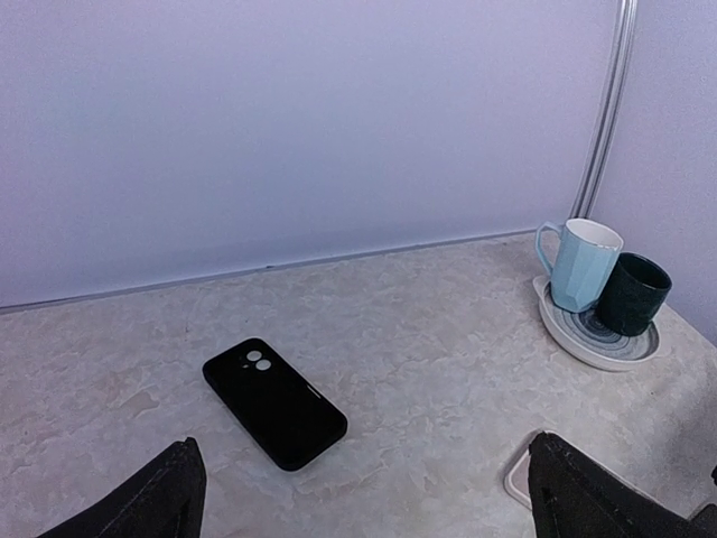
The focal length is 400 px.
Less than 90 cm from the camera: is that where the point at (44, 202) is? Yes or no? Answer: yes
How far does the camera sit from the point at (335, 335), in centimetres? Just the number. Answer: 44.3
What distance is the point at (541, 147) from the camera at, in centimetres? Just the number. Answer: 64.1
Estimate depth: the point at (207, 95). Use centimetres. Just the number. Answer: 41.6
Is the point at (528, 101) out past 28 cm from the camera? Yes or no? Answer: yes
